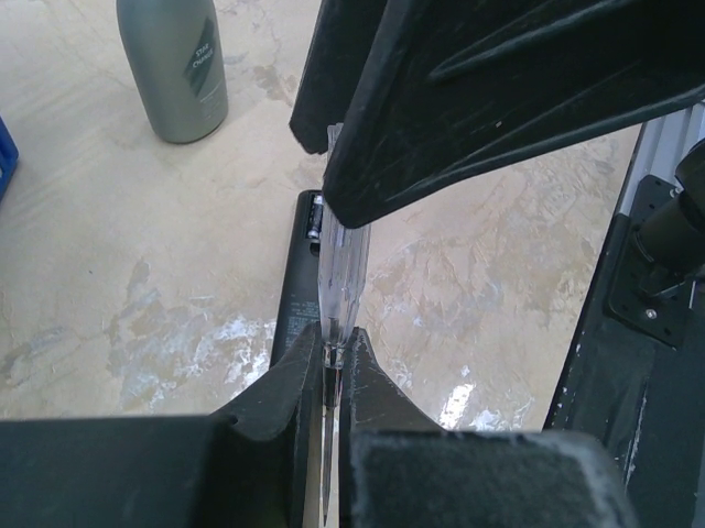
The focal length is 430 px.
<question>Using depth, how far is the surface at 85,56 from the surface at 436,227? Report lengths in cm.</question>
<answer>40cm.</answer>
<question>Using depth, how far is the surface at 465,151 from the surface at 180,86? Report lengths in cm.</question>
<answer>33cm.</answer>
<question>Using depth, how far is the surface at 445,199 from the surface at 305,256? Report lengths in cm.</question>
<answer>16cm.</answer>
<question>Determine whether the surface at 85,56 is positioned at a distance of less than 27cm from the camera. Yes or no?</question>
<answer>No.</answer>
